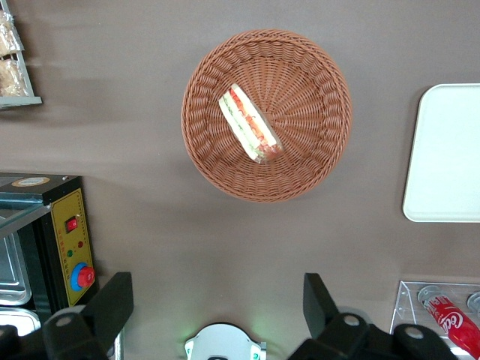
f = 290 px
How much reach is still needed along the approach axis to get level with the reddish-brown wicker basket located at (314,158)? It's 394 mm.
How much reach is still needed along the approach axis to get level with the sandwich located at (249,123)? It's 319 mm.
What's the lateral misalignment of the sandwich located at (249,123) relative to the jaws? My estimate is 26 mm to the right.
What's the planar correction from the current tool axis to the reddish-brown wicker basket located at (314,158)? Move the gripper 151 mm to the right and 35 mm up.
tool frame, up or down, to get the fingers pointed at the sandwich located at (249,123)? To aim directly at the sandwich located at (249,123), the end effector must shift, in its own frame, up.
